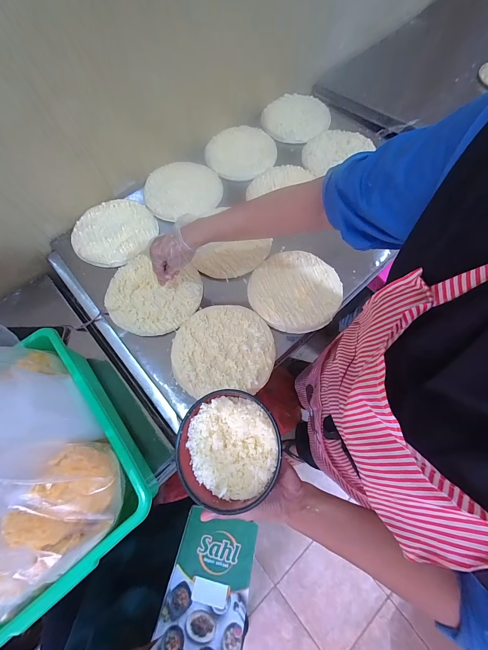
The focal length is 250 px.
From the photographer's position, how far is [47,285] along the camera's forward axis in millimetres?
677

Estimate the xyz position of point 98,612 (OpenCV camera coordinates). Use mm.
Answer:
(-308, 612, 535)

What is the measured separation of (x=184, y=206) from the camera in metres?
0.64

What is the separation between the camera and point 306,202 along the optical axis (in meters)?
0.38

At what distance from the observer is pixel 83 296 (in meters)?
0.60

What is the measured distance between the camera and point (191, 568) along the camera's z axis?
0.55m

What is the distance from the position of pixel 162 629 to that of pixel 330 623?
84.8 cm

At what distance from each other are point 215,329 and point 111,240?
34.7 centimetres

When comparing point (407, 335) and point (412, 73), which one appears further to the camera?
point (412, 73)

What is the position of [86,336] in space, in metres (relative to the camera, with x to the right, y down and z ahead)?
(-0.382, 0.028, 0.612)

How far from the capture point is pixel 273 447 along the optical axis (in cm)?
32.6

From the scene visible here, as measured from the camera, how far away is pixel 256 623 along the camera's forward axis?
3.073ft

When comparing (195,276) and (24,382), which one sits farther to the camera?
(195,276)

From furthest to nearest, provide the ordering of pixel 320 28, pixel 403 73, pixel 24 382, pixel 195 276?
pixel 403 73 → pixel 320 28 → pixel 195 276 → pixel 24 382

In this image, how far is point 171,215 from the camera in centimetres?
64.3

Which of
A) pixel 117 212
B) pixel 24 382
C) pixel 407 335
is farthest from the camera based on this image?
pixel 117 212

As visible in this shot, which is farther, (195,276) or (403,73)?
(403,73)

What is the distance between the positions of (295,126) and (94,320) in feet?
2.49

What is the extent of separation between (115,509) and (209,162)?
0.81 metres

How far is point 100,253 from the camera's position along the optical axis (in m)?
0.59

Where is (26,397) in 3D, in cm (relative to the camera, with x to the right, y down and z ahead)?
(-29.3, 9.7, 33.9)

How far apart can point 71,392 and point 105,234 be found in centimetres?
39.2

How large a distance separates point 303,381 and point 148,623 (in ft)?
2.00
